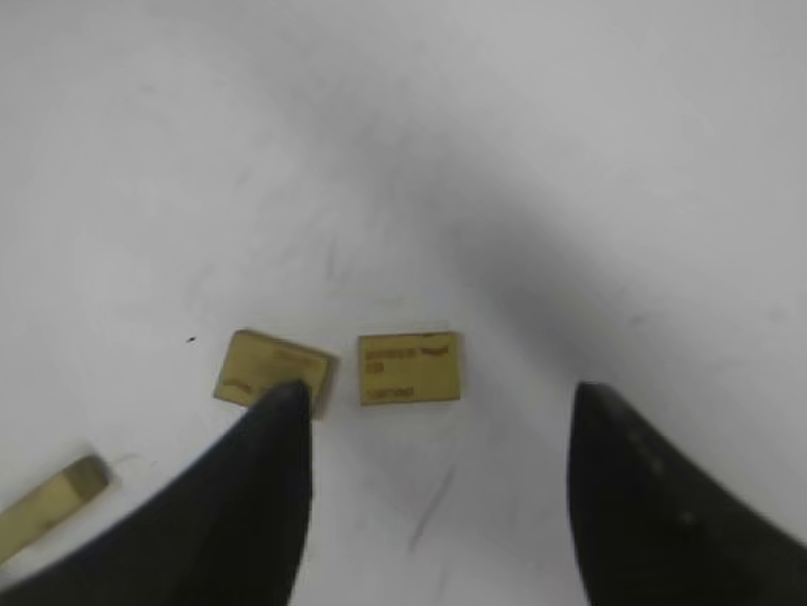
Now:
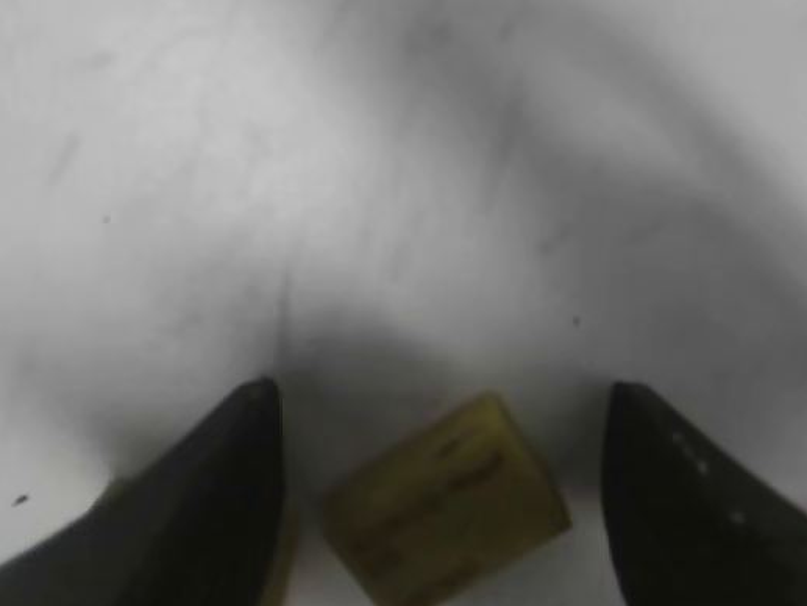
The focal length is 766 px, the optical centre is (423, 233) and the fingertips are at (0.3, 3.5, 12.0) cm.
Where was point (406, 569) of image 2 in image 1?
[382, 376]
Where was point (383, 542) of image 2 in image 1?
[379, 359]
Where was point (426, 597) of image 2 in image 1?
[384, 395]
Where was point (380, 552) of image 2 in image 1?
[375, 362]
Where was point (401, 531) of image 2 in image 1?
[389, 358]
